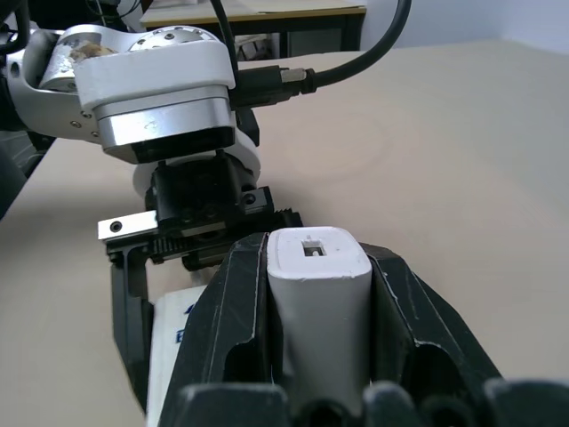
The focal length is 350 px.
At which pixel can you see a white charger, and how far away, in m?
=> (316, 311), 0.069 m
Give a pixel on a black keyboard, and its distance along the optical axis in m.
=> I don't see any black keyboard in this image.
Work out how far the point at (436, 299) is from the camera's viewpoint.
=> 0.066 m
